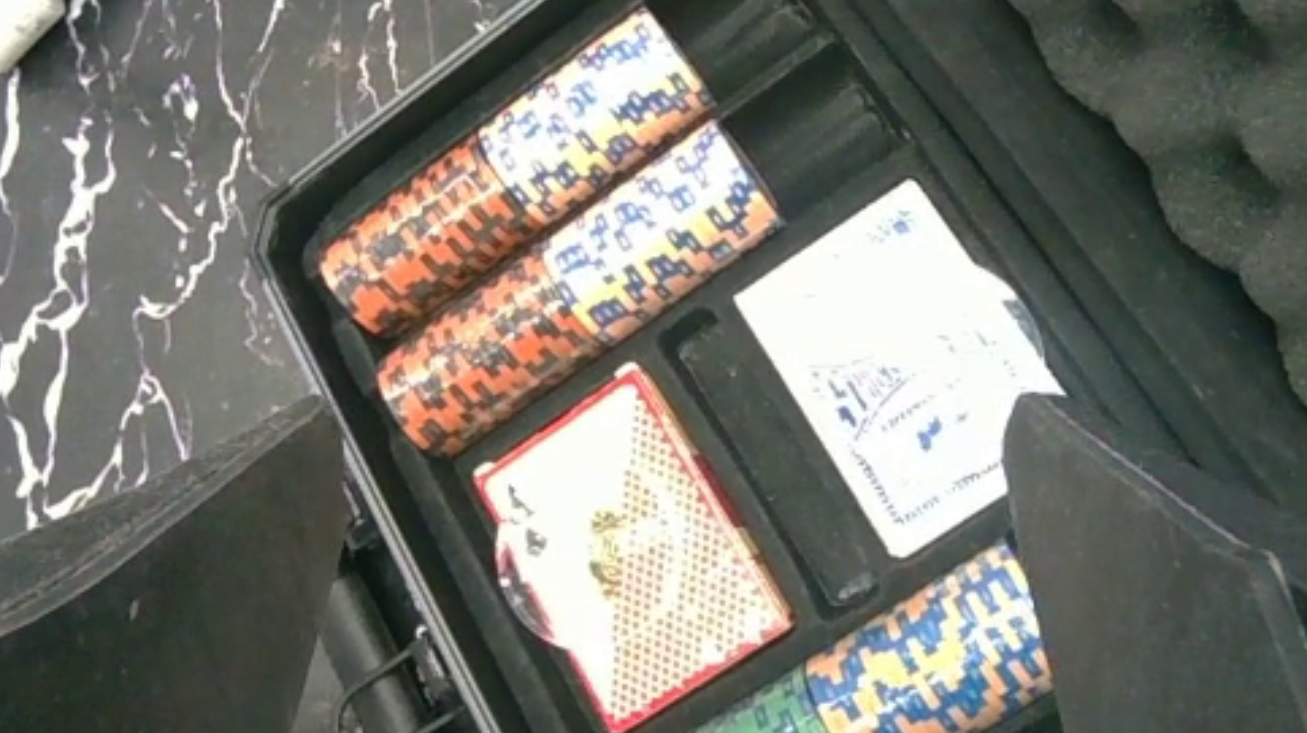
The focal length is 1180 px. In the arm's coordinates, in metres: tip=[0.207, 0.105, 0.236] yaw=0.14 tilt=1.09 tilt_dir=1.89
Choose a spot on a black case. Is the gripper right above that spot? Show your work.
Black case: pixel (853, 39)
Going straight down, the gripper lands at: (902, 454)
Error right in the picture ~ -0.006 m
Error up in the picture ~ 0.121 m
Picture right, in the arm's axes = (cos(yaw), sin(yaw)) = (cos(0.14), sin(0.14)) = (0.990, 0.140)
Picture up, in the arm's axes = (-sin(yaw), cos(yaw)) = (-0.140, 0.990)
Move = error right * picture right + error up * picture up = -0.006 * (0.990, 0.140) + 0.121 * (-0.140, 0.990) = (-0.023, 0.119) m
New position = tip + move = (0.207, 0.105) + (-0.023, 0.119) = (0.184, 0.224) m
Distance to move = sqrt((-0.023)**2 + 0.119**2) = 0.121 m
Lined up (within 0.02 m)? 0.121 >= 0.02, so no
